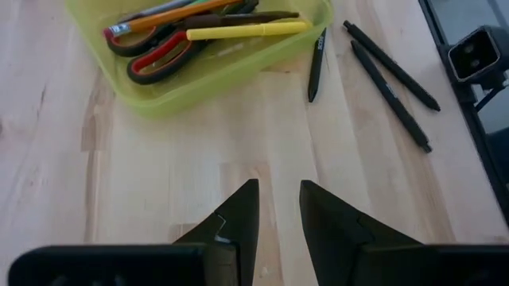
1. Homework: in the wrist camera image, how far above or below the gripper axis is the box seen at 199,79? (Unit: mm) No need to be exact. Answer in JSON. Positive means up.
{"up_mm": 31}
2. Homework: in the wrist camera image, how far above or below the gripper axis is the orange pencil seen at 172,13? (Unit: mm) No need to be exact. Answer in JSON. Positive means up.
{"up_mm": 91}
3. Should the jaws be shifted right to match up with the box seen at 199,79? Answer in JSON.
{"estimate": false}
4. how far in front of the tool tip is the orange pencil seen at 172,13, along the approach
(Unit: mm) No need to be exact. Answer in JSON.
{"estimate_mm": 170}
